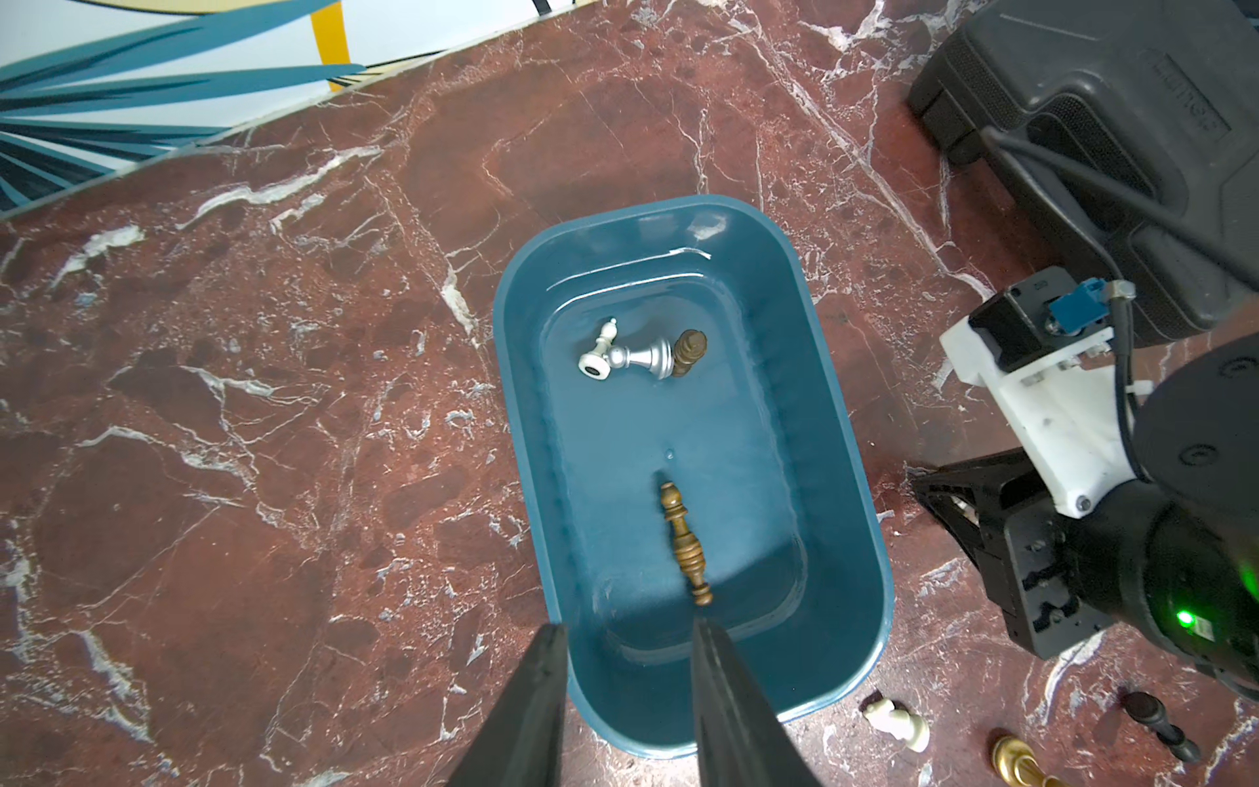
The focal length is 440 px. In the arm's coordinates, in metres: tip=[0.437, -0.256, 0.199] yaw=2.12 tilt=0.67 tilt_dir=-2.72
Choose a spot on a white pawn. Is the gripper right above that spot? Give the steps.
White pawn: pixel (889, 719)
Spot straight below the gripper: (598, 540)
Gap right in the picture: about 0.175 m
Gap up in the picture: about -0.098 m
Picture right, in the arm's axes = (cos(yaw), sin(yaw)) = (cos(2.12), sin(2.12)) = (-0.522, 0.853)
Picture up, in the arm's axes = (-sin(yaw), cos(yaw)) = (-0.853, -0.522)
Move = gap right * picture right + gap up * picture up = 0.175 * (-0.522, 0.853) + (-0.098) * (-0.853, -0.522) = (-0.008, 0.200) m
Goal = tip + move = (0.437, -0.256) + (-0.008, 0.200) = (0.429, -0.056) m
Length of the move = sqrt((-0.008)^2 + 0.200^2) = 0.200 m
Lined up (within 0.02 m)? 0.200 >= 0.02, so no
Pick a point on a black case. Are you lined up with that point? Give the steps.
Black case: pixel (1125, 83)
Spot straight below the gripper: (598, 540)
Gap right in the picture: about 0.323 m
Gap up in the picture: about 0.261 m
Picture right, in the arm's axes = (cos(yaw), sin(yaw)) = (cos(2.12), sin(2.12)) = (-0.522, 0.853)
Picture up, in the arm's axes = (-sin(yaw), cos(yaw)) = (-0.853, -0.522)
Move = gap right * picture right + gap up * picture up = 0.323 * (-0.522, 0.853) + 0.261 * (-0.853, -0.522) = (-0.391, 0.139) m
Goal = tip + move = (0.437, -0.256) + (-0.391, 0.139) = (0.046, -0.117) m
Length of the move = sqrt((-0.391)^2 + 0.139^2) = 0.415 m
Lined up (within 0.02 m)? 0.415 >= 0.02, so no
